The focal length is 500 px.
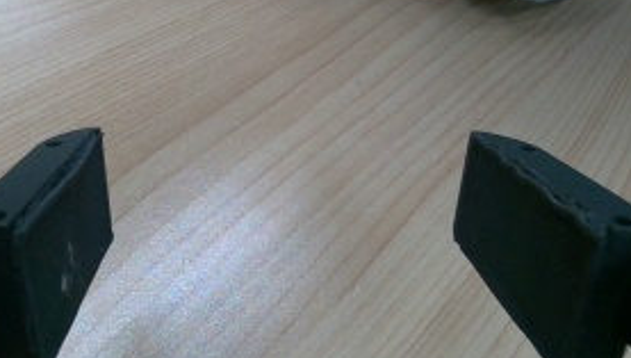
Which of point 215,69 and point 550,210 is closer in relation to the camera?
point 550,210

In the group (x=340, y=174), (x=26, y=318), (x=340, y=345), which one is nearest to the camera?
(x=26, y=318)

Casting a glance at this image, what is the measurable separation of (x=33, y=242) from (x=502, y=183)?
0.08 m

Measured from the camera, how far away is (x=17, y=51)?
0.17m

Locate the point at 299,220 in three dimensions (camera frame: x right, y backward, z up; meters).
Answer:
(-0.006, -0.161, -0.013)

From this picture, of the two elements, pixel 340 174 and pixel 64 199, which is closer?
pixel 64 199

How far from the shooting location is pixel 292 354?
0.14 meters

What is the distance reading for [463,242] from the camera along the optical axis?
0.11 metres

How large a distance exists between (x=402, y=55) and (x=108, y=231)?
15.1 cm

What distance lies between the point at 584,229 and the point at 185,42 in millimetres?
159

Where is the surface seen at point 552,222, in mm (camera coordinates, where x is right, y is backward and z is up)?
(37, -84, -7)

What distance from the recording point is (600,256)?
7.6 centimetres

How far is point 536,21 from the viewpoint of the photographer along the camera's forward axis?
0.802ft

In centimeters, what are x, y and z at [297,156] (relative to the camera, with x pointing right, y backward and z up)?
(-0.7, -17.5, 0.8)

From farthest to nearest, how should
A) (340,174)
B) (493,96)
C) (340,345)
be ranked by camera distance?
(493,96) → (340,174) → (340,345)

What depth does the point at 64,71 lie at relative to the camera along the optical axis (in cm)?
17.2

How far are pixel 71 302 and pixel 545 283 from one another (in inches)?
3.18

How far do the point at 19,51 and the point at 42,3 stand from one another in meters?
0.03

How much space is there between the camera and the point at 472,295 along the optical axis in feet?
0.53

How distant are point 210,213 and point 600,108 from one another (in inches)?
6.65

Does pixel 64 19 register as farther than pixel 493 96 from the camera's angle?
No

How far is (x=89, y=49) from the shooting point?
18.0 cm

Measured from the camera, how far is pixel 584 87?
22.5cm
